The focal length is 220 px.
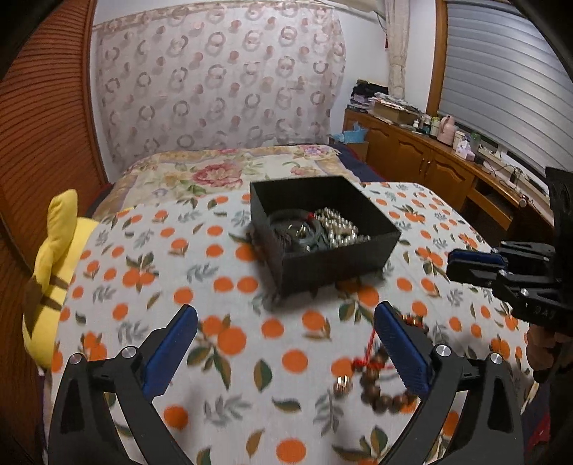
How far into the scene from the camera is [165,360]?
0.07 m

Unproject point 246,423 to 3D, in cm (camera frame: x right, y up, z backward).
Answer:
(-2.9, -13.0, -11.8)

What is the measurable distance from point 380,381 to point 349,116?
2365 millimetres

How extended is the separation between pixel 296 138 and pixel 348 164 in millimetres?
1030

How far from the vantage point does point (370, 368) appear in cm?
15.1

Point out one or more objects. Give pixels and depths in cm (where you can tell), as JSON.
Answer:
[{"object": "red cord", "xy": [375, 366]}, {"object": "black open box", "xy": [322, 229], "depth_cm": 27.8}, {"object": "yellow plush toy", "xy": [53, 271]}, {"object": "cluttered wooden dresser", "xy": [429, 157], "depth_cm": 120.7}, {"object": "floral bedspread", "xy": [222, 175], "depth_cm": 101.8}]

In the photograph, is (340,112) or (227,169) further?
(340,112)

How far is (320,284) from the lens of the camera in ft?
0.70

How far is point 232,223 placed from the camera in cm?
28.3

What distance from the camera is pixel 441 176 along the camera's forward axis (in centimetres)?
115.3

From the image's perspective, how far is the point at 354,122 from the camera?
1887mm

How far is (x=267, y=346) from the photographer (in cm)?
16.8

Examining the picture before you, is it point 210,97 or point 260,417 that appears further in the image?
point 210,97

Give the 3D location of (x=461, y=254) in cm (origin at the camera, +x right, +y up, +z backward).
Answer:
(14.7, -1.0, -14.1)

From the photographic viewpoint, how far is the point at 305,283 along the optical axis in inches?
7.87

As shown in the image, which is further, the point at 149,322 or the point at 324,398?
the point at 149,322

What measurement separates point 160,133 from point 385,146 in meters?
1.98

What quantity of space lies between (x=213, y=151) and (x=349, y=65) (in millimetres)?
1680
